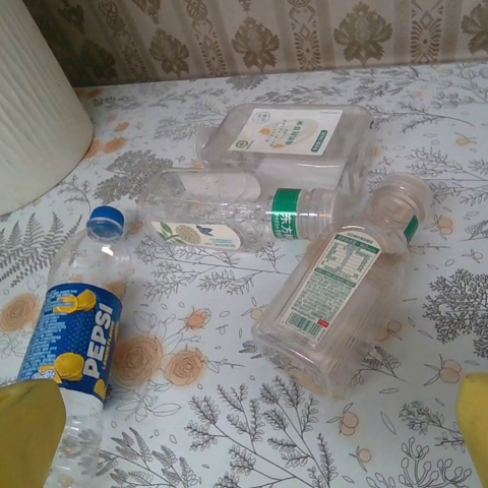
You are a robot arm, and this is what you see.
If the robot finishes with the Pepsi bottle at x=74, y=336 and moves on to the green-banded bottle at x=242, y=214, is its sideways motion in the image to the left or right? right
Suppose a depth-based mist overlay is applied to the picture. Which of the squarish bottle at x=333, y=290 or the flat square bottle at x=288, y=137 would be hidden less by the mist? the squarish bottle
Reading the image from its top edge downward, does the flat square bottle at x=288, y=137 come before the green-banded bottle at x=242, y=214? yes
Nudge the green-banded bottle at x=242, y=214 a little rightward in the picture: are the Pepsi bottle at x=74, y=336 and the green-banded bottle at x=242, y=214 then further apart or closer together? further apart
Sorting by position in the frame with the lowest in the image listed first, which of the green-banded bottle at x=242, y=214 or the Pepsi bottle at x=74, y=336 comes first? the Pepsi bottle
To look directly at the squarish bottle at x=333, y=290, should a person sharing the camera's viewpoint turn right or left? right
